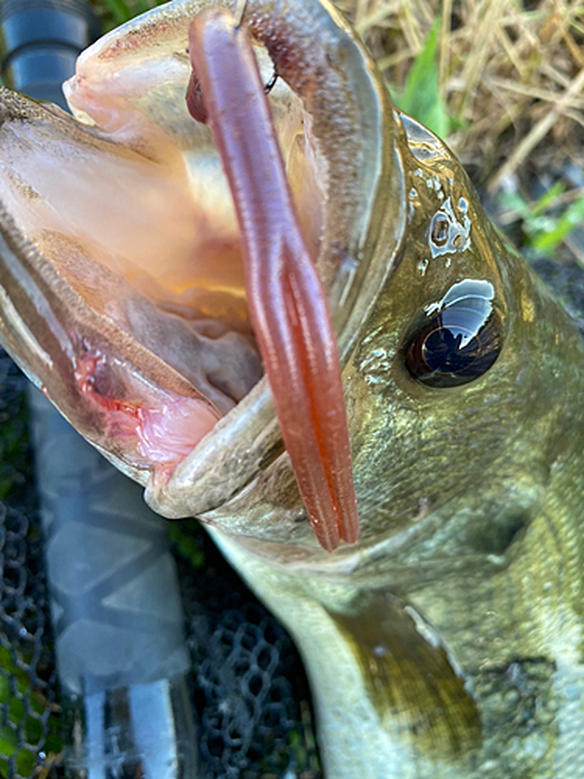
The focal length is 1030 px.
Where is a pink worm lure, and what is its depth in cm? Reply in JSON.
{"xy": [276, 276], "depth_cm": 13.9}
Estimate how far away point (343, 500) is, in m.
0.156
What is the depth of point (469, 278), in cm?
17.0
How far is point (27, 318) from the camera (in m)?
0.167
